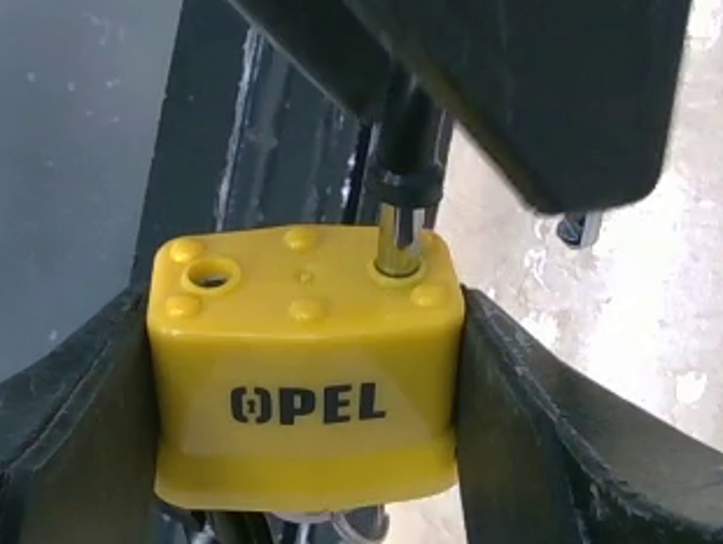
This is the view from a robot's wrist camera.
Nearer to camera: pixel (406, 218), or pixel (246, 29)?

pixel (406, 218)

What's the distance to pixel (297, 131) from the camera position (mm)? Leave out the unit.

400

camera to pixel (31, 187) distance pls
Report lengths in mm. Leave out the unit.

486

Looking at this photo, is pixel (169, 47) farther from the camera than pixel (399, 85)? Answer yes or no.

Yes

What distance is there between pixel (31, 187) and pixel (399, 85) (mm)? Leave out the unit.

413

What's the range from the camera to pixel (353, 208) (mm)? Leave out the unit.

389

